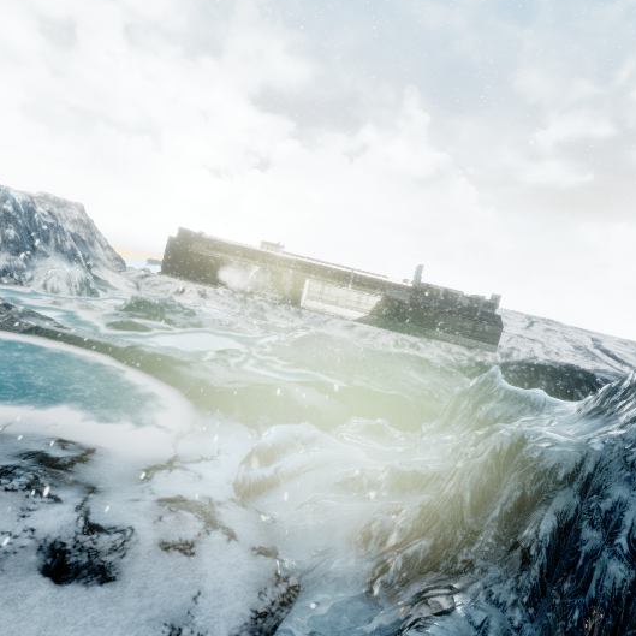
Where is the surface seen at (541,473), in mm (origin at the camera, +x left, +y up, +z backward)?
(-2505, -1742, -4448)

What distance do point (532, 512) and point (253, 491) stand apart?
16.0 feet

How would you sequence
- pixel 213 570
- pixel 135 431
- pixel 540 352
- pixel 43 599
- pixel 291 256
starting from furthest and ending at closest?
pixel 540 352, pixel 291 256, pixel 135 431, pixel 213 570, pixel 43 599

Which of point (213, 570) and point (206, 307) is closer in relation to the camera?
point (213, 570)

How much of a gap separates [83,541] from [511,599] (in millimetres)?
5305

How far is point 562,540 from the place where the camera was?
4.00 m

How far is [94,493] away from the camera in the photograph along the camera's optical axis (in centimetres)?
632

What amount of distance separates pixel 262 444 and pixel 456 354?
27.4 metres

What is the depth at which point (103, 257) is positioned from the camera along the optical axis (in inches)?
1238

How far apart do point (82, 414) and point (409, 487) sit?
8.08 metres

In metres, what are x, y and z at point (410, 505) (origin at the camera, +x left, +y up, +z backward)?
(-1.36, -2.77, -5.79)

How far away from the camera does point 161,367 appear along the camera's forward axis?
13.3 meters

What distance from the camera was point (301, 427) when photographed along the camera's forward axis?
9729 mm

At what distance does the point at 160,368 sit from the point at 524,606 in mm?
12120

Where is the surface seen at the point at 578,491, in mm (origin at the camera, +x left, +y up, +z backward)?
(-2786, -1853, -4257)

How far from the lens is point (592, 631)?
3.46m

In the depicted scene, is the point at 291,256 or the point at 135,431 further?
the point at 291,256

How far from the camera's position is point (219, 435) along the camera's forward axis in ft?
32.3

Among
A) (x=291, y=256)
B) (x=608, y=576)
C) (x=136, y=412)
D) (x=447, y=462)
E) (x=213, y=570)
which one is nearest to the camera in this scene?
(x=608, y=576)

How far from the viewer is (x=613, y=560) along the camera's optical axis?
12.0 feet

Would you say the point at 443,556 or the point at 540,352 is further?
the point at 540,352

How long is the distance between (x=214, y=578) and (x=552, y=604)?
3999 millimetres

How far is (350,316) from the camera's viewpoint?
1425 inches
